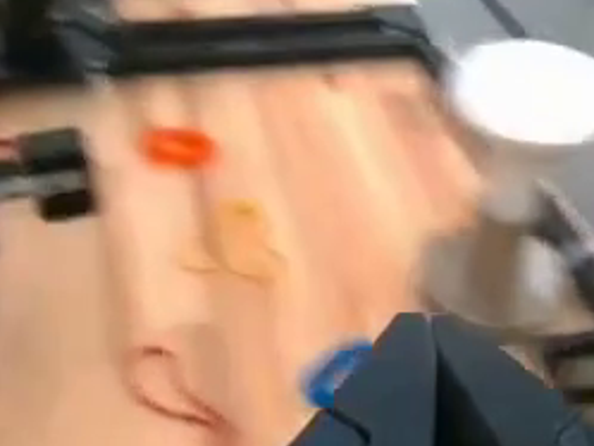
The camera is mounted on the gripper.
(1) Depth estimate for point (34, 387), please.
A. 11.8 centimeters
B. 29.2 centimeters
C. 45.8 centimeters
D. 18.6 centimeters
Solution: C
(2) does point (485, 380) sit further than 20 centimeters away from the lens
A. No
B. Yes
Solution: A
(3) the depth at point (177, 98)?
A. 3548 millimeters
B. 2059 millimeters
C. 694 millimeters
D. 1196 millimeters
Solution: C
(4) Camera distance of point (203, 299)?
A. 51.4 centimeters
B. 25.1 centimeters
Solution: A
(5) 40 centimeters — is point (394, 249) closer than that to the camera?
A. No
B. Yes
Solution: A
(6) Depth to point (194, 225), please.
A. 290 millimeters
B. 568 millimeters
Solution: B
